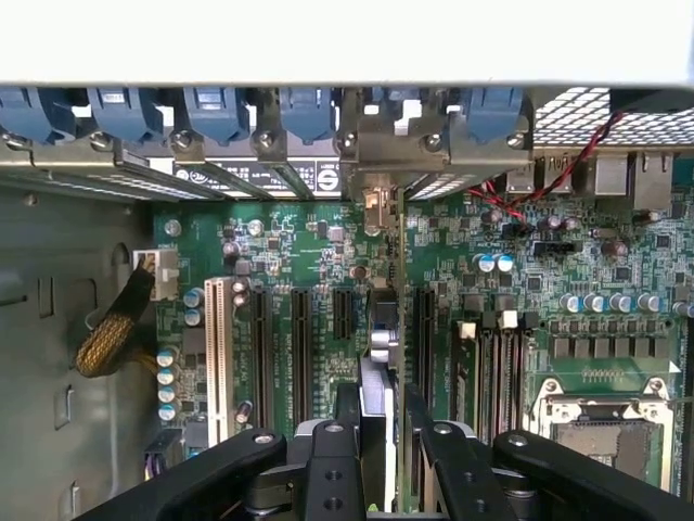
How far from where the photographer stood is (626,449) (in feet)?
0.73

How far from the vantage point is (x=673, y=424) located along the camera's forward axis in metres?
0.22

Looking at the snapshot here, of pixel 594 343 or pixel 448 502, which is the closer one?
pixel 448 502

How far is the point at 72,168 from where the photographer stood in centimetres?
10.8

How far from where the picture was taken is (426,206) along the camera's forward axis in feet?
0.70

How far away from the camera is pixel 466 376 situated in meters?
0.22

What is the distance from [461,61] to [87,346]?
15.0 centimetres

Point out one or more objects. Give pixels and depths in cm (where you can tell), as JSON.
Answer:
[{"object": "green motherboard", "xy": [293, 234], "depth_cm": 21.5}, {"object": "gpu", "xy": [382, 327]}]

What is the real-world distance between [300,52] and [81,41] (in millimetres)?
31

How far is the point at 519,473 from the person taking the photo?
94 millimetres

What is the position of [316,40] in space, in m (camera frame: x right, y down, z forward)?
(-0.004, -0.033, 0.061)

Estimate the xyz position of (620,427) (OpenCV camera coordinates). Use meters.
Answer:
(0.143, 0.084, 0.220)

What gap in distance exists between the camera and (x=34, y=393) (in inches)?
5.64

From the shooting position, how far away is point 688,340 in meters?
0.22

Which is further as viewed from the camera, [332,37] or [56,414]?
[56,414]

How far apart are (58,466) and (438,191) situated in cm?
17.4

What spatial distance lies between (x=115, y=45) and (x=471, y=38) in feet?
0.17
